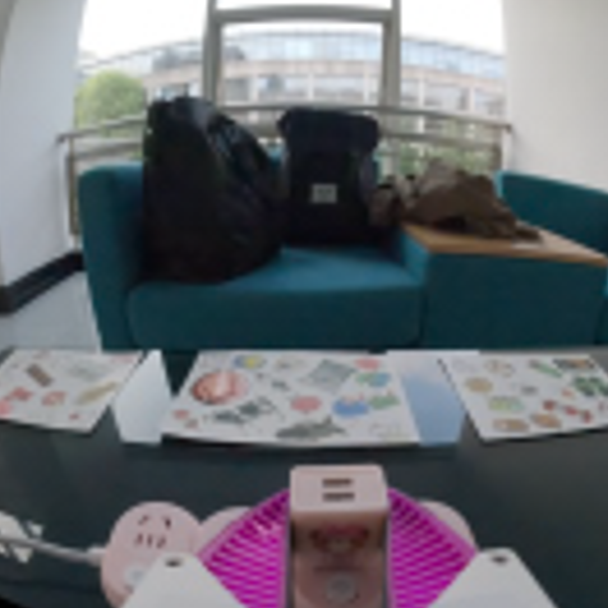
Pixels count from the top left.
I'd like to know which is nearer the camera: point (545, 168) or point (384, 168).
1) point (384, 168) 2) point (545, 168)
2) point (545, 168)

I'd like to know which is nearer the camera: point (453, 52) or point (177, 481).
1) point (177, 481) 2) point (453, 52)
1) point (177, 481)

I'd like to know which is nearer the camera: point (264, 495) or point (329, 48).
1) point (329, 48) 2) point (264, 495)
2) point (264, 495)

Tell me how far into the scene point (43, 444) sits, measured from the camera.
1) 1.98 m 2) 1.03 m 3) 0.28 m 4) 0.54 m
3) 0.28 m

